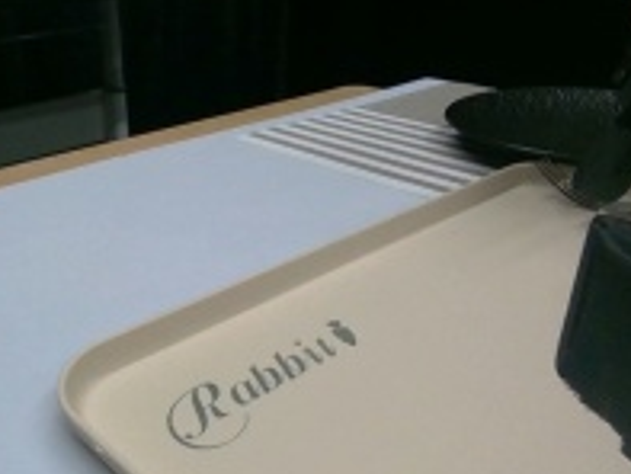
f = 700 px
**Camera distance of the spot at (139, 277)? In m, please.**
Its depth is about 0.350 m.

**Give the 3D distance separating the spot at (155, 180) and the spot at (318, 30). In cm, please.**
It's about 106.3 cm.

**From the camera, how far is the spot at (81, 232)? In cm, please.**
Estimated at 40.0 cm.

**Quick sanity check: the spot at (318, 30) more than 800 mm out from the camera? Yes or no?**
yes

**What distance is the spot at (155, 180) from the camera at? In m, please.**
0.488 m from the camera.

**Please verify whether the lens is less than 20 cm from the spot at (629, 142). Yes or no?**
no

